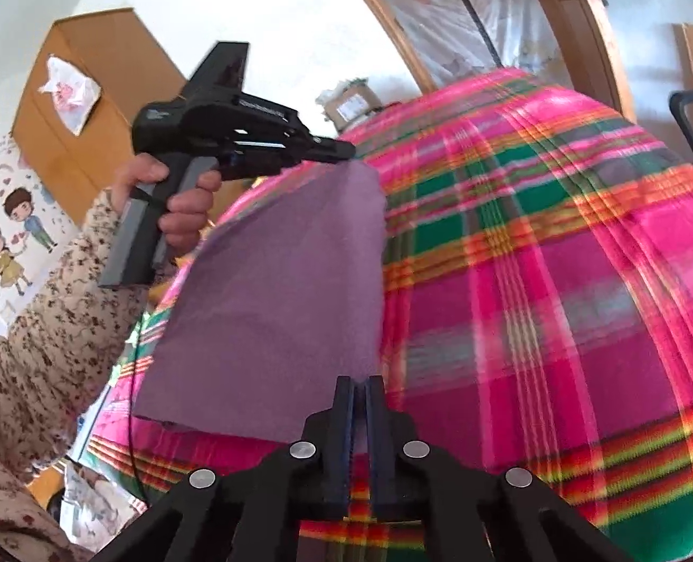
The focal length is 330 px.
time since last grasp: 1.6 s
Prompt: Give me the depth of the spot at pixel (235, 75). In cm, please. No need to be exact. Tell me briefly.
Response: 23 cm from the camera.

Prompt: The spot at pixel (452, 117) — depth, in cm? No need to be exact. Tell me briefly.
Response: Somewhere near 40 cm.

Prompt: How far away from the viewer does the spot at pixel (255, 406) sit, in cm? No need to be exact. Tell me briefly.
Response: The spot at pixel (255, 406) sits about 16 cm away.

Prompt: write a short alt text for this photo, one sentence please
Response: a hand-held black gripper lifts a purple cloth over a bright plaid cover.

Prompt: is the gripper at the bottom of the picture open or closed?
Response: it looks closed

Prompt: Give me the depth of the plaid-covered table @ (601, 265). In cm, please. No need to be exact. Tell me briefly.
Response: Around 12 cm.

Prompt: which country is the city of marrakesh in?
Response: morocco

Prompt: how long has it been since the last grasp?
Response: 1.6 s

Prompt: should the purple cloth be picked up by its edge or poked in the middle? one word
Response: edge

